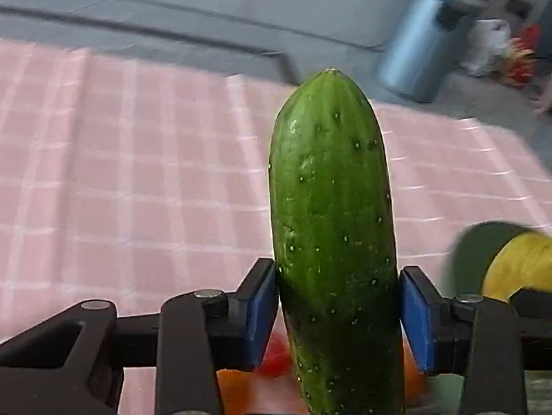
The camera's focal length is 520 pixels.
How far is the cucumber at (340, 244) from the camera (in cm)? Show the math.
Physical size ~ 3.2 cm
Edges: (273, 251), (395, 240)
Size in the image = sqrt((395 - 273)**2 + (251 - 240)**2) = 122 px
Depth = focal length * physical size / size in the image = 520 * 3.2 / 122 = 13.6 cm
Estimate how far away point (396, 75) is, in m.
1.734
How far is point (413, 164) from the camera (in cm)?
56.7
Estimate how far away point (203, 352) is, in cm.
8.1
